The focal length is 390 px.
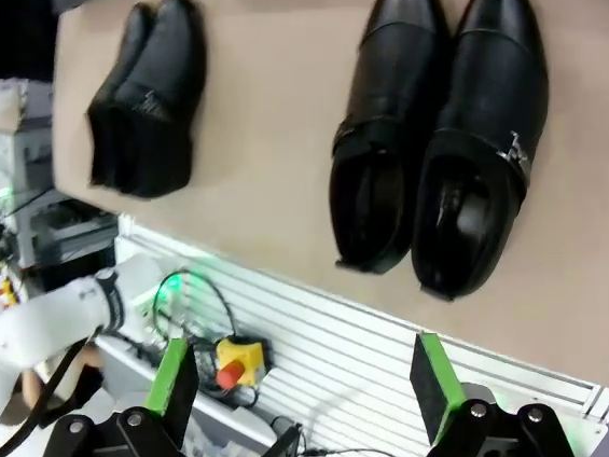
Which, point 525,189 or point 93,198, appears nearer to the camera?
point 525,189

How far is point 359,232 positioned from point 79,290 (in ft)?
1.964

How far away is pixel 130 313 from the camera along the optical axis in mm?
736

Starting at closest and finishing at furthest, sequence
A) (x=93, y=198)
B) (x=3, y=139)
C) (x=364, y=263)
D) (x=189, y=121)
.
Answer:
(x=364, y=263) < (x=189, y=121) < (x=93, y=198) < (x=3, y=139)

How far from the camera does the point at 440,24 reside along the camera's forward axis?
28.2cm

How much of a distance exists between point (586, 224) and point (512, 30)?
17.3 centimetres

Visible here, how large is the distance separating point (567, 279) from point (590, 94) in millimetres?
163

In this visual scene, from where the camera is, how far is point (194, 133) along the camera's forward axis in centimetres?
48.8

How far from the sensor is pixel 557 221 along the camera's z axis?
0.951 feet

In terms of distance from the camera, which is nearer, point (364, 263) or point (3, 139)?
point (364, 263)

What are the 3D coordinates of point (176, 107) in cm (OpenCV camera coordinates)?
(-15.5, -14.9, 44.2)

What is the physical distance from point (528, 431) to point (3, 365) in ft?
2.325

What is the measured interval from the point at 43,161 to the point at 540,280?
5.959 feet

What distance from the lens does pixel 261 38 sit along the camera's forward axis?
15.99 inches

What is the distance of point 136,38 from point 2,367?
1.843 feet

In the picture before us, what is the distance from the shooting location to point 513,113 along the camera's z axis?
24.1cm

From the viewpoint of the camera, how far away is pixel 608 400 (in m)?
0.389

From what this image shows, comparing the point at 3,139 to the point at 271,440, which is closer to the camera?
the point at 271,440

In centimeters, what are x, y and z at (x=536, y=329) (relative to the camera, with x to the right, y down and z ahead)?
(22.1, 9.3, 31.6)

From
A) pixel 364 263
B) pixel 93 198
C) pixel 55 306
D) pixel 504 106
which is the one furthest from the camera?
pixel 93 198

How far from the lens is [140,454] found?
75 mm

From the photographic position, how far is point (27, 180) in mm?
1369

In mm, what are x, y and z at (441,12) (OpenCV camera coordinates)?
(119, -187, 287)
